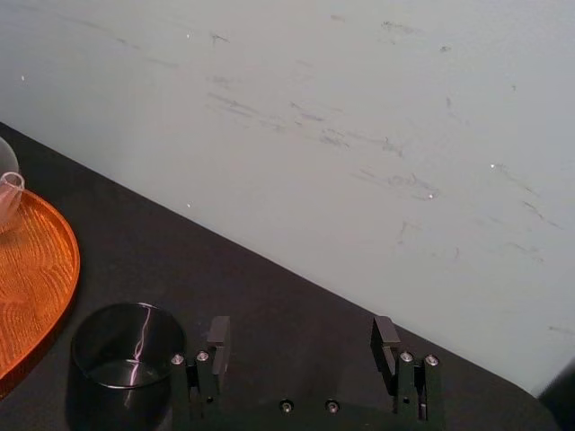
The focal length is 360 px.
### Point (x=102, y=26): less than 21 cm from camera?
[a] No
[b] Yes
a

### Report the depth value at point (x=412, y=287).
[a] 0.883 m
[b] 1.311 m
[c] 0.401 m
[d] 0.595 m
c

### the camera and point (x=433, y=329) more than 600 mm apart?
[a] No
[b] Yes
a

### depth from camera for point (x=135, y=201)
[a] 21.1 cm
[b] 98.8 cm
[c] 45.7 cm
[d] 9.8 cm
c

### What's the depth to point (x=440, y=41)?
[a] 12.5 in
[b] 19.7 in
a

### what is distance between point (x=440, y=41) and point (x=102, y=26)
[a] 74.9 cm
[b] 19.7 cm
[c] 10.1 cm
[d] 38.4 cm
d

